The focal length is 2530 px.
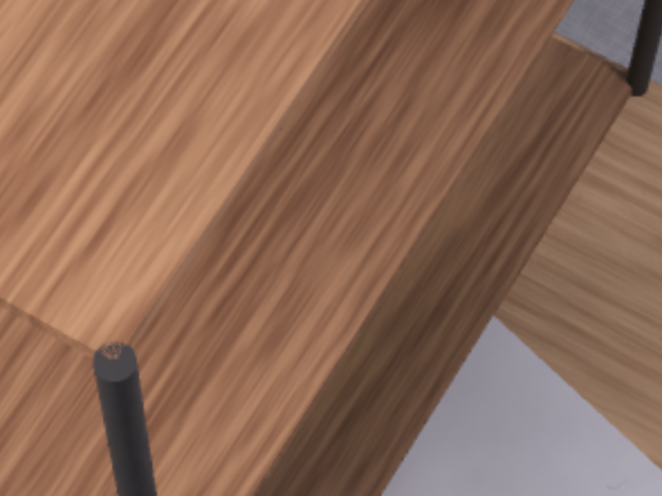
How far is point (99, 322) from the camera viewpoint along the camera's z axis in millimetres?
612

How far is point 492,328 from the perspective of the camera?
1.106 meters

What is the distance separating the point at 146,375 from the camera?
2.779 ft

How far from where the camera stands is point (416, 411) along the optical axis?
3.551ft

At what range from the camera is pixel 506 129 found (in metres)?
1.143

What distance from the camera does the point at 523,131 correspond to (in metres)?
1.142

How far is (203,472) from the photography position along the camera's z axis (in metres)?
0.832

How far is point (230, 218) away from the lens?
873 millimetres

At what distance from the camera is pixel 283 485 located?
42.01 inches
